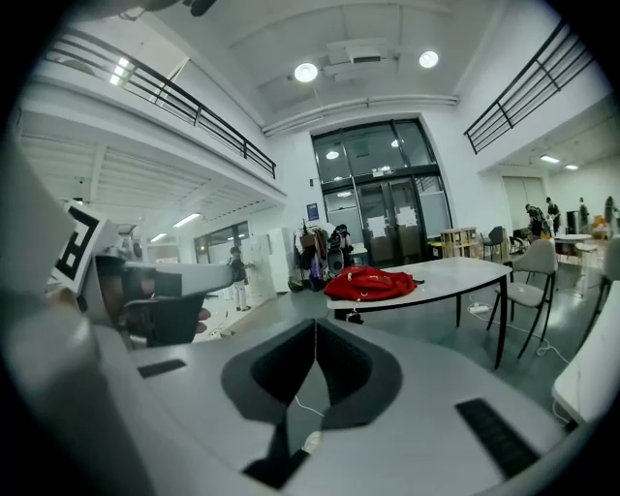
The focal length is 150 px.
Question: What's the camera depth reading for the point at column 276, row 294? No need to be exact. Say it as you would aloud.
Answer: three hundred seventy-five centimetres

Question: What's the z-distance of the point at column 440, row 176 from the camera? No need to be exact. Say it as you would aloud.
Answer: three hundred twenty-four centimetres

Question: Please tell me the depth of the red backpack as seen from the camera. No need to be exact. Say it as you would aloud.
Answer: seventy-three centimetres

